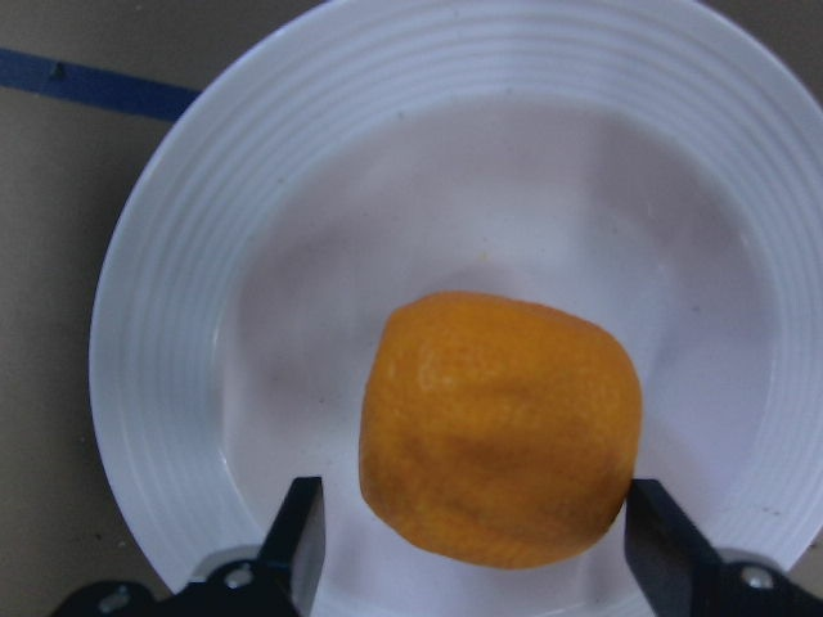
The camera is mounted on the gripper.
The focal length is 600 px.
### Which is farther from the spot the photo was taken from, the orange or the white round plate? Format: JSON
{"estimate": "white round plate"}

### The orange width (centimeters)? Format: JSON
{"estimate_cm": 6.7}

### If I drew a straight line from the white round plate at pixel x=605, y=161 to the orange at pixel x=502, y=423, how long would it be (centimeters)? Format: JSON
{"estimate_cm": 8.2}

